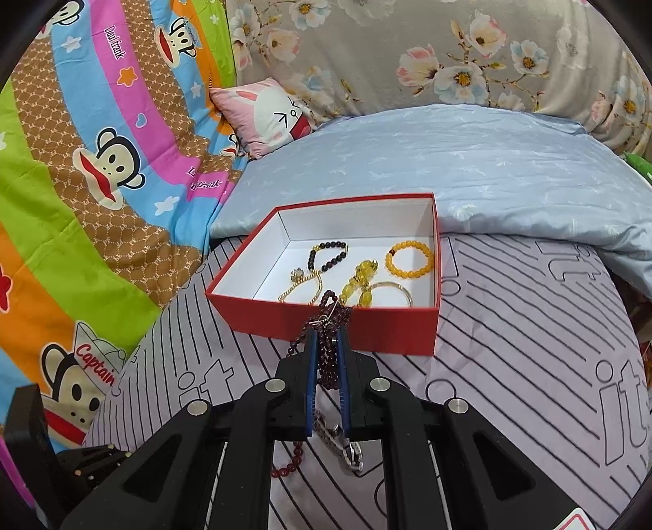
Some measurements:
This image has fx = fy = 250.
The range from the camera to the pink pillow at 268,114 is 796mm.
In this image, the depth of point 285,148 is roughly 843mm.
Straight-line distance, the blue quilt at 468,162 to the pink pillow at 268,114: 740mm.
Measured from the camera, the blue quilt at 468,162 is 405mm away.
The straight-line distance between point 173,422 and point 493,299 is 273mm.
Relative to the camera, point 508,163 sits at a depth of 375mm.
